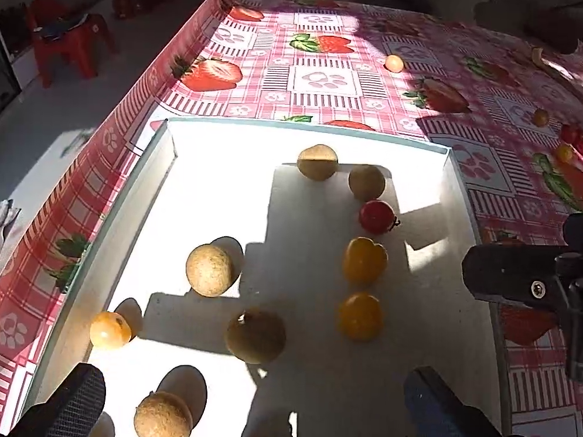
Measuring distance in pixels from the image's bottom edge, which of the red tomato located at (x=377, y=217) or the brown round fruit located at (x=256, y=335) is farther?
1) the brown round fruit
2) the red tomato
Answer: 2
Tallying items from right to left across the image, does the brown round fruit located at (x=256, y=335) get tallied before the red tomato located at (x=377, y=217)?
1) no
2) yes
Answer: 1
